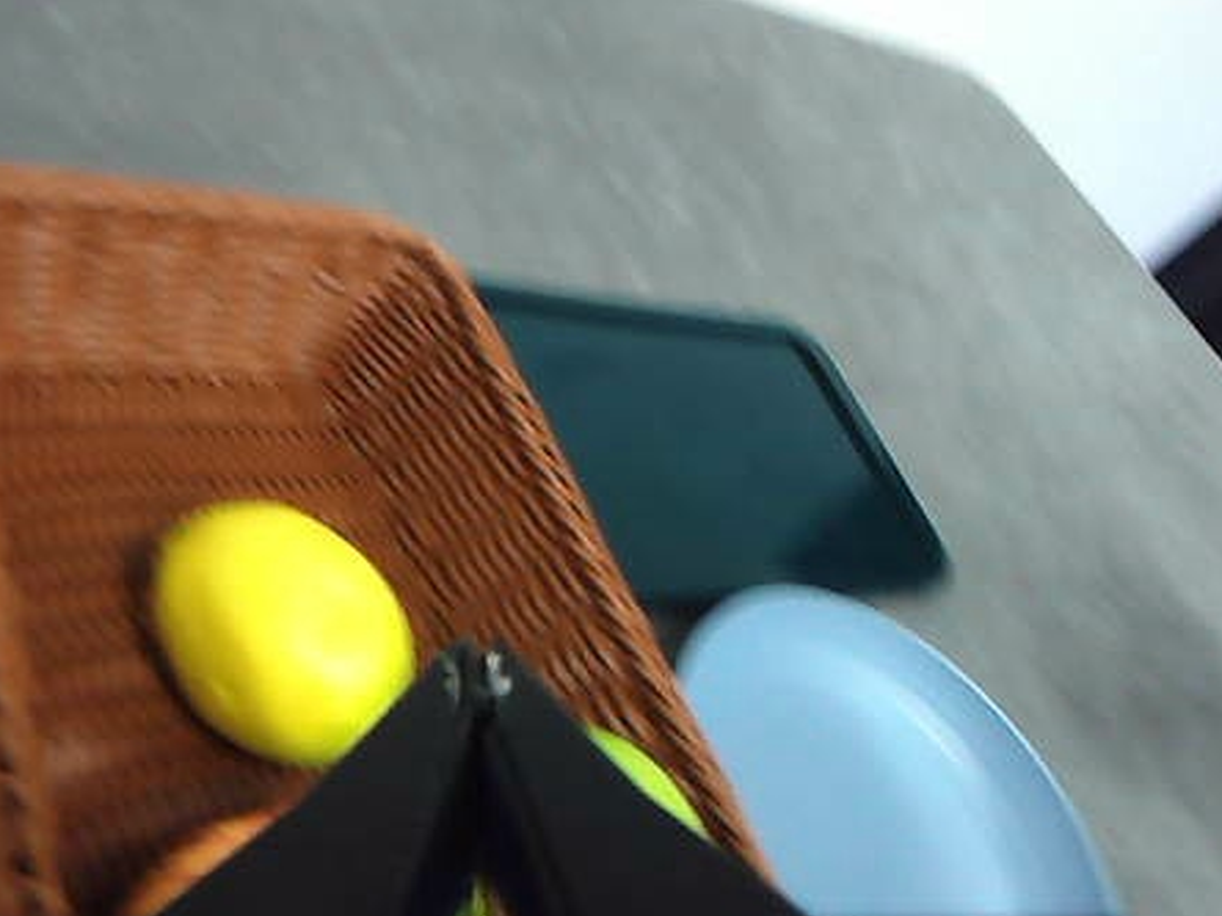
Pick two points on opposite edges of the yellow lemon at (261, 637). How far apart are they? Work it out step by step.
Actual size ~ 5.7 cm
Endpoints: (192, 707), (352, 547)
Size in pixels = sqrt((352 - 192)**2 + (707 - 547)**2) = 226 px
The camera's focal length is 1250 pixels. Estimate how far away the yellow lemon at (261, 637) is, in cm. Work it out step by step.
Depth = focal length * actual size / size in pixels = 1250 * 5.7 / 226 = 31.5 cm
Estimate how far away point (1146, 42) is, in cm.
108.7
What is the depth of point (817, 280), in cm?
71.4
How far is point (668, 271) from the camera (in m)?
0.635
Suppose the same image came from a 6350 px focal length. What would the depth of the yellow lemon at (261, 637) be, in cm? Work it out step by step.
Depth = focal length * actual size / size in pixels = 6350 * 5.7 / 226 = 160.2 cm
